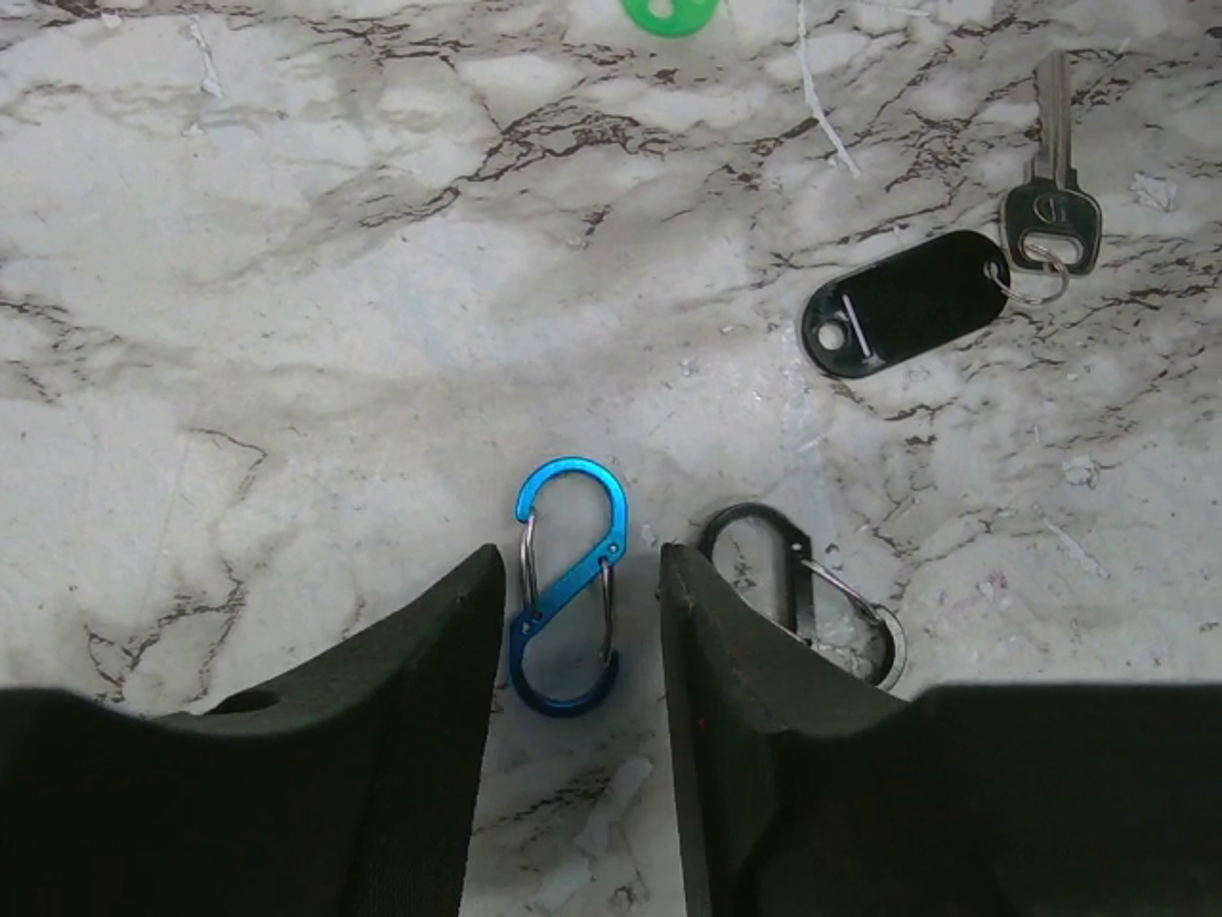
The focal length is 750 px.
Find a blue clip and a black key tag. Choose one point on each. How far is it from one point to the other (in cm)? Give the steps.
Blue clip: at (537, 612), depth ≈ 15.2 cm
Black key tag: at (930, 295), depth ≈ 16.1 cm
Difference in the image plane ≈ 10.7 cm
Depth difference = 16.1 − 15.2 = 0.9 cm
Straight-line distance = √(difference in the image plane² + depth difference²) = √(10.7² + 0.9²) = 10.7 cm
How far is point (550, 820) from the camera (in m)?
0.15
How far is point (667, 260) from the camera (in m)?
0.16
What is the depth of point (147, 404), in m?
0.15
